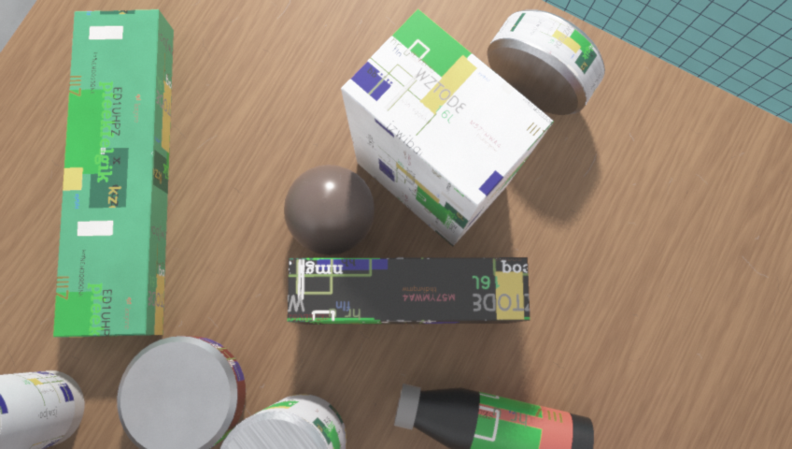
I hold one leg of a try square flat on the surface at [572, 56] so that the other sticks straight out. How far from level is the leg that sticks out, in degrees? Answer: 69
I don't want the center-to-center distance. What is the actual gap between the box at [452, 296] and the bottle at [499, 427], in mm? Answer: 43
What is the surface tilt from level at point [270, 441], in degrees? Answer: 0
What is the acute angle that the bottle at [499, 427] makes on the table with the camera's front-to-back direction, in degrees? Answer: 77
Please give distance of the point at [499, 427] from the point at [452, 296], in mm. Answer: 100
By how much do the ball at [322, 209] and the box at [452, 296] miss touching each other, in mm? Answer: 9
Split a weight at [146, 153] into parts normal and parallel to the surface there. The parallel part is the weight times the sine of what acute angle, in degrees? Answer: 0
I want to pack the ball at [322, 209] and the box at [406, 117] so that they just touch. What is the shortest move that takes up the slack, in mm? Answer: 12
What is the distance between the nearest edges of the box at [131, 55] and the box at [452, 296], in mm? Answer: 108
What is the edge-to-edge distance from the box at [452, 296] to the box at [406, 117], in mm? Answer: 18
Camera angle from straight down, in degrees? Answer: 10
